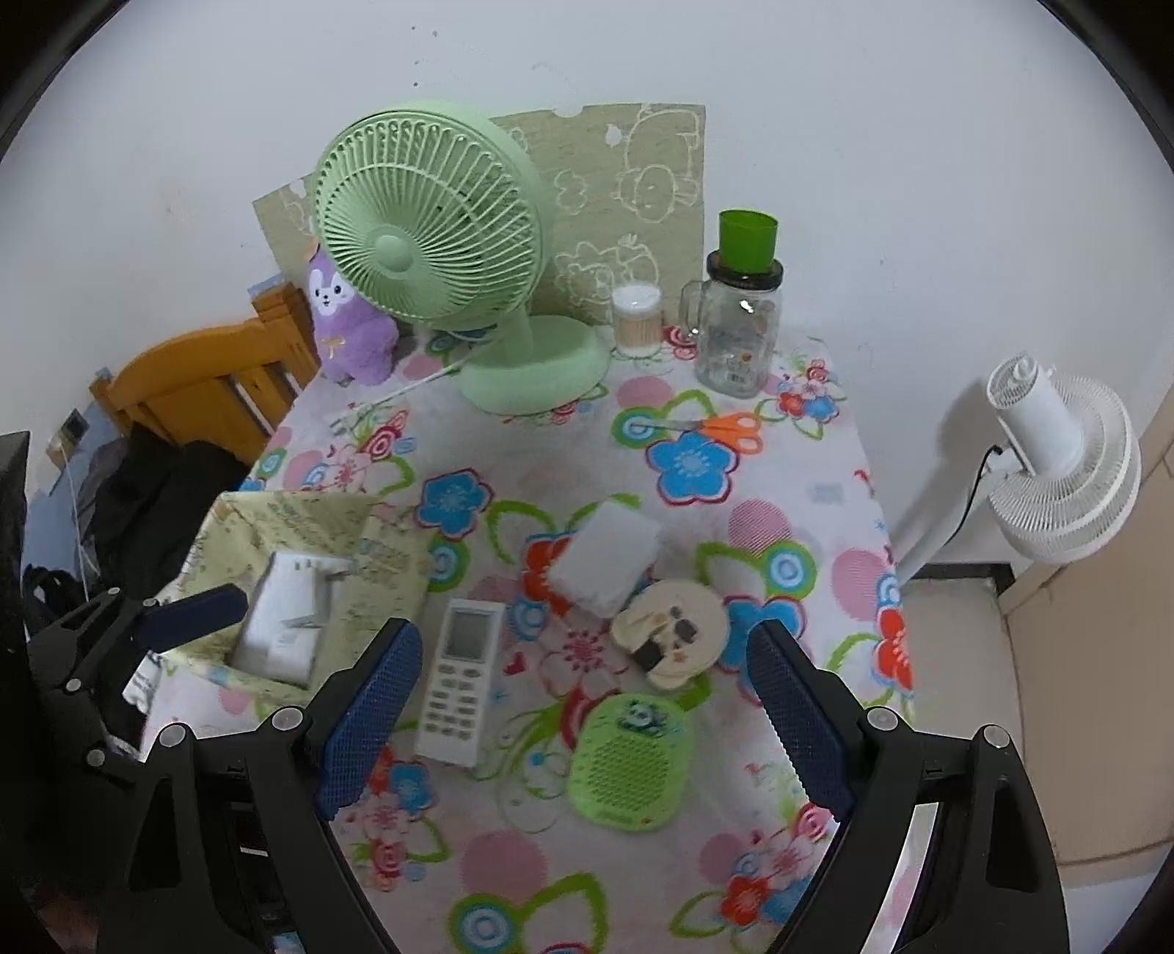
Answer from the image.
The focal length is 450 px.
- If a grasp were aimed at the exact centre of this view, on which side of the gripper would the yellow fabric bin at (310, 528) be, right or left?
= left
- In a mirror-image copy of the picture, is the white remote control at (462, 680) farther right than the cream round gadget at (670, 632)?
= yes
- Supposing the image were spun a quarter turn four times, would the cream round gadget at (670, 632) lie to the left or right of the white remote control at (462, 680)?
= right
